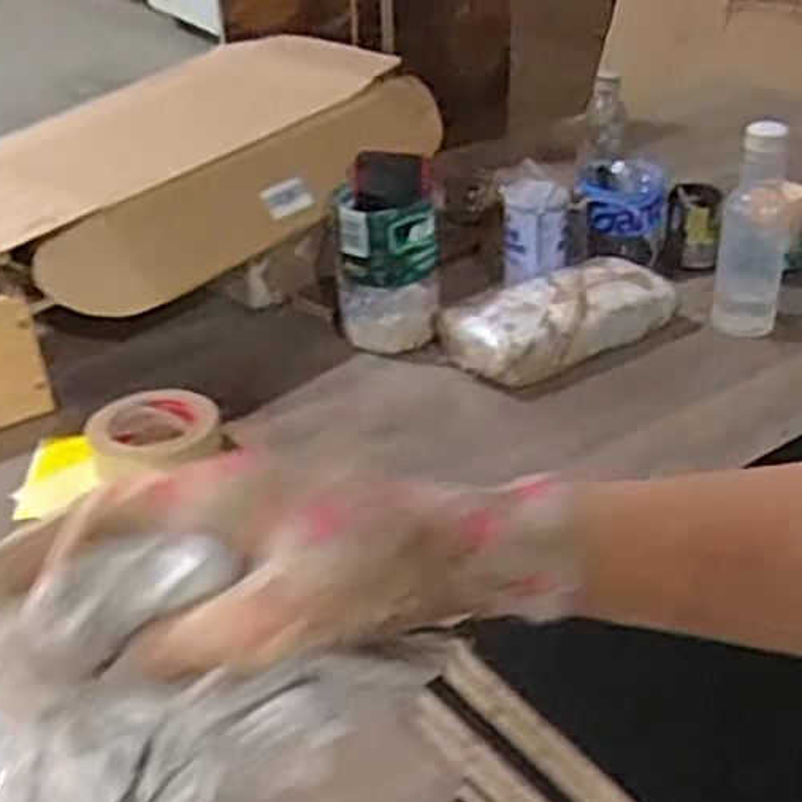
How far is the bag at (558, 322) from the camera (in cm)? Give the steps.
Opposite edges: (449, 358), (673, 284)
True size ≈ 24.6 cm
Size in pixels = √((673 - 449)² + (358 - 284)²) = 236 px
Focal length ≈ 1060 px
Distance from the camera = focal length × true size / size in pixels = 1060 × 24.6 / 236 = 110.5 cm
